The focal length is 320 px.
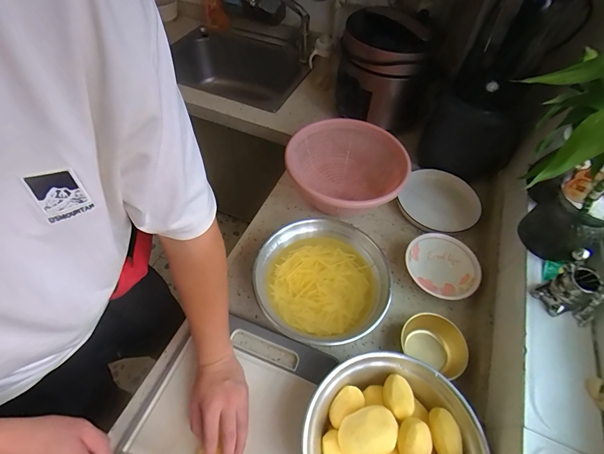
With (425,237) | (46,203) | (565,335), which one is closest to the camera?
(46,203)

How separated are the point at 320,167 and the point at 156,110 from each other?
659mm

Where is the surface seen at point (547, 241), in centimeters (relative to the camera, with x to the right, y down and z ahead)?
(42.0, 2.5, 54.1)

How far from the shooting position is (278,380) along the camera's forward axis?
21.86 inches

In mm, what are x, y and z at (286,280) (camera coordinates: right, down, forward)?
(-31, 107, 632)

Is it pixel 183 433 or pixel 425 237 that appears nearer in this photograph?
pixel 183 433

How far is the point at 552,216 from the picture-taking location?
1.696 ft

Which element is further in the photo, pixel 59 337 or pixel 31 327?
pixel 59 337

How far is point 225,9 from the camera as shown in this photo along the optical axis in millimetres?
1201

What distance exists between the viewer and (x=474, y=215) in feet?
2.602

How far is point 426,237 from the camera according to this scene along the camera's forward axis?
2.283 feet

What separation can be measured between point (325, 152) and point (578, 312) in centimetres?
63.5

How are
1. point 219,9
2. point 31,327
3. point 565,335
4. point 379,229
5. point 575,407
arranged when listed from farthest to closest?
point 219,9
point 379,229
point 565,335
point 575,407
point 31,327

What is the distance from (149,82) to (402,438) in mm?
537

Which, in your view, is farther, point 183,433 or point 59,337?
point 183,433

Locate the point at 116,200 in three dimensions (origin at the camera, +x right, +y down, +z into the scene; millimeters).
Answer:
(-182, -26, 309)

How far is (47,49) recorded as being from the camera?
197 mm

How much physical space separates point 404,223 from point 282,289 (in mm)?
352

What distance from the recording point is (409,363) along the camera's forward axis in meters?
0.512

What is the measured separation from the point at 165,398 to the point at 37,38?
0.530 metres

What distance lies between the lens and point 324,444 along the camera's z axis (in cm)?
48.0

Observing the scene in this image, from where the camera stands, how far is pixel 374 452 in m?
0.437

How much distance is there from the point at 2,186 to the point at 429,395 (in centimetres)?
59.1
